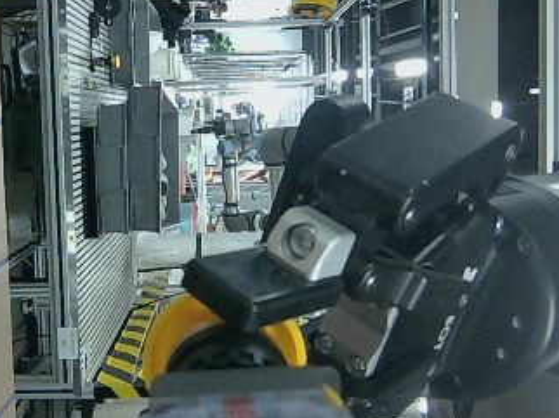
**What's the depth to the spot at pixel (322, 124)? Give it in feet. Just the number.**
1.1

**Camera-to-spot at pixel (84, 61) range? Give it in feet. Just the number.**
6.9

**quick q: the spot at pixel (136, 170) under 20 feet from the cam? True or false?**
true

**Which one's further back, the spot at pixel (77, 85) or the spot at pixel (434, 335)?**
spot at pixel (77, 85)

